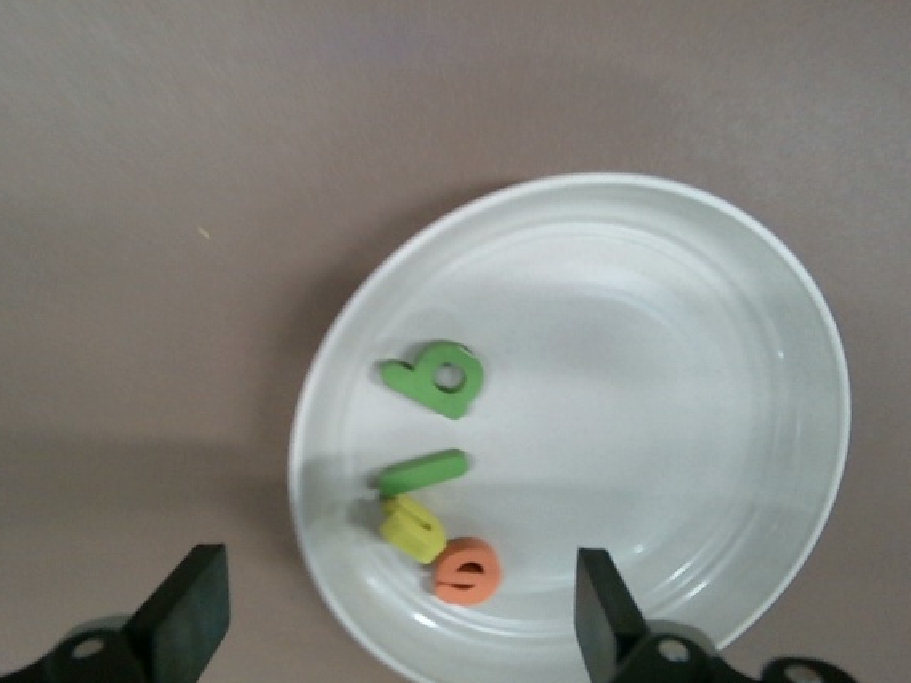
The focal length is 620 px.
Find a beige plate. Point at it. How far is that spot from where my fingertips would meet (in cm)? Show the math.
Where the fingertips would meet: at (407, 565), depth ≈ 16.4 cm
Beige plate: at (733, 433), depth ≈ 23.7 cm
Forward = object depth − fingertip depth = 23.7 − 16.4 = 7.3 cm
Right of the fingertips ≈ 12.0 cm
Down from the fingertips ≈ -2.3 cm
Straight-line distance = √(forward² + right² + down²) = √(7.3² + 12.0² + (-2.3)²) = 14.2 cm
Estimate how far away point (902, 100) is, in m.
0.223
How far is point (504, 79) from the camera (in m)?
0.202
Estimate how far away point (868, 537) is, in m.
0.266
